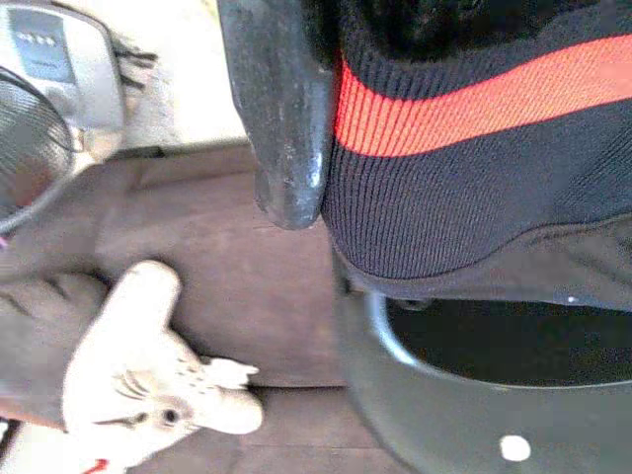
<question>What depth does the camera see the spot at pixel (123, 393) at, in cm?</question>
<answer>~62.9 cm</answer>
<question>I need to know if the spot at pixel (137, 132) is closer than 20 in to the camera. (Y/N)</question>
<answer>N</answer>
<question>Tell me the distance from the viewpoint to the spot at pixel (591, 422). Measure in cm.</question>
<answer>~33.8 cm</answer>
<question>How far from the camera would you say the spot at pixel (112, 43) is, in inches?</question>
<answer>~30.3 in</answer>
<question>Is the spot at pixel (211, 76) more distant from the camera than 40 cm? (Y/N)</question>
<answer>Y</answer>
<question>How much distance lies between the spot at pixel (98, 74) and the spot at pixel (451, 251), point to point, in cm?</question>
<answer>~87.4 cm</answer>
